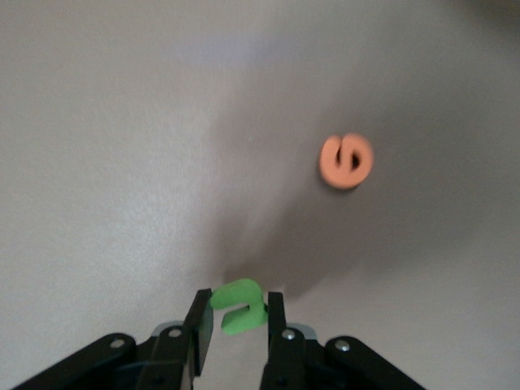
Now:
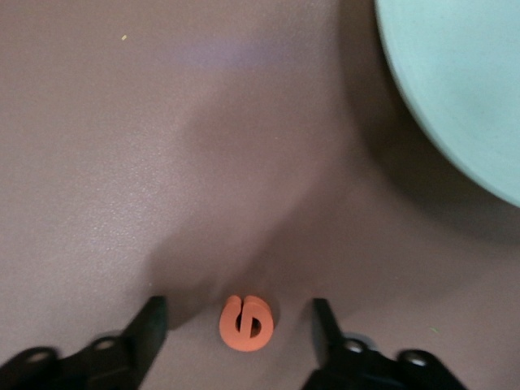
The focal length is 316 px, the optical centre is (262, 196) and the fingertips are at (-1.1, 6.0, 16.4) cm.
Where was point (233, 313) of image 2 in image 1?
[331, 152]
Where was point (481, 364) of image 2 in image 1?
out of view
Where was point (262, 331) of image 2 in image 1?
[364, 161]
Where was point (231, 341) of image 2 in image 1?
[334, 177]
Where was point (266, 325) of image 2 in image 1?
[367, 155]
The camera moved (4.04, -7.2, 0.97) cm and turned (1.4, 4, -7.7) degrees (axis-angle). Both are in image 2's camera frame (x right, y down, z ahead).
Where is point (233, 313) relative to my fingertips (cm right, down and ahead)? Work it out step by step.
Same point in image 1: (331, 152)
Lens distortion: small
With the camera's turn undone = (331, 152) rotated by (-1.4, -4, 7.7) degrees = (313, 168)
Shift in y = 168 - 313 = -145 px
Pixels from centre = 168 - 196 = -28 px
Depth = (focal length * move down - pixels from centre * move ahead) / shift = (316 * (-7.2) - (-28) * 0.97) / (-145) = (-2275.2 - (-27.16)) / (-145) = -2248.04 / (-145) = 15.5 cm
Right of the camera = (x - centre x) * depth / focal length = (233 - 262) * 15.5 / 316 = -1.4 cm
Down from the camera = (y - centre y) * depth / focal length = (313 - 196) * 15.5 / 316 = 5.7 cm
From the fingertips = (right, down, depth) - fingertips = (-1.4, 5.7, 15.5) - (-1.1, 6.0, 16.4) = (-0.3, -0.3, -0.9) cm
If I closed now, would that point be between the fingertips? yes
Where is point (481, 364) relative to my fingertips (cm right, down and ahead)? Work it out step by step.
Same point in image 1: out of view, so can't triangulate
Depth by eye ~ 16.1 cm
Right of the camera ~ 11.3 cm
Down from the camera ~ 8.7 cm
From the fingertips = (right, down, depth) - fingertips = (11.3, 8.7, 16.1) - (-1.1, 6.0, 16.4) = (12.4, 2.7, -0.3) cm
If I closed now, would that point be between the fingertips? no
